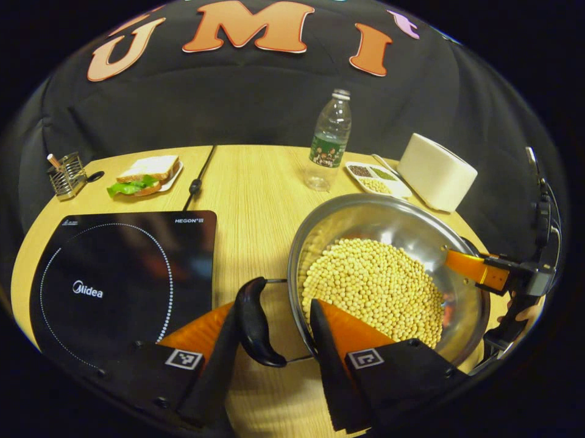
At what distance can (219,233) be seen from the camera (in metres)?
0.248

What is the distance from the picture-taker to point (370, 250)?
251 mm

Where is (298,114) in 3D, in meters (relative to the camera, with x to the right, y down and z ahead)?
(0.030, -0.389, 0.552)

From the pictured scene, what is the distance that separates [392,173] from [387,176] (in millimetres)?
85

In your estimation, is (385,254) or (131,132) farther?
(131,132)

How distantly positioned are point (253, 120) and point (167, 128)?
287 mm

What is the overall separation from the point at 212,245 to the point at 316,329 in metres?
0.128

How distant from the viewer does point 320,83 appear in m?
0.478

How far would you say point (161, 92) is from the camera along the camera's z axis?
362 millimetres

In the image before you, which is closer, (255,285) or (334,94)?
(255,285)

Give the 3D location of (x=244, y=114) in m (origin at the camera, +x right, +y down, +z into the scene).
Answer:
(-0.140, -0.371, 0.514)

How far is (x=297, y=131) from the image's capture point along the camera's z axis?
0.599 meters

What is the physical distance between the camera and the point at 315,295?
18.5 centimetres

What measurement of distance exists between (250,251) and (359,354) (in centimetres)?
19.4

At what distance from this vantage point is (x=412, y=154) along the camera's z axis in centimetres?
46.3

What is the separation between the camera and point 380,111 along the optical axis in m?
0.587

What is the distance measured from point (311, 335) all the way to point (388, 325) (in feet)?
0.405

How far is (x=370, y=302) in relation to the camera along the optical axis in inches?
7.54

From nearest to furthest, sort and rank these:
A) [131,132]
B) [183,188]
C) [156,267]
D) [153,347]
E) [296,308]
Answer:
[153,347], [296,308], [156,267], [183,188], [131,132]

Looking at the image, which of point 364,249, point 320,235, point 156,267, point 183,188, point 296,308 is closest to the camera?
point 296,308

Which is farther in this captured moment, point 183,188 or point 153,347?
point 183,188

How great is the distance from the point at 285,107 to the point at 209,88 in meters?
0.250

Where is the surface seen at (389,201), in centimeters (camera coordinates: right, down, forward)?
(13.6, -2.8, 24.7)
